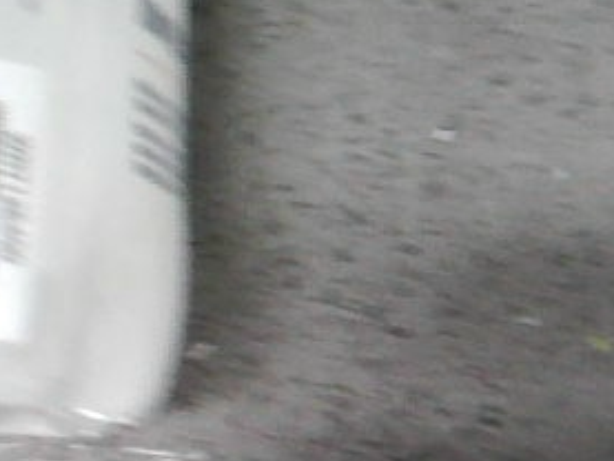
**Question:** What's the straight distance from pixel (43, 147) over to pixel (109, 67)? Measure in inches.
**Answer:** It comes to 0.8in.

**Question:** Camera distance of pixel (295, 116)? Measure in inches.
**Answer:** I'd estimate 9.6in.

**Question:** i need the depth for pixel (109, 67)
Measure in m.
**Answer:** 0.185m.

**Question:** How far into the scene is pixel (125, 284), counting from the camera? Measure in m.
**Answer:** It's 0.184m away.

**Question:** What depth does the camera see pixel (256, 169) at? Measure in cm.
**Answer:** I'd say 24.0cm.

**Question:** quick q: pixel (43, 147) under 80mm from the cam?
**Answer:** no

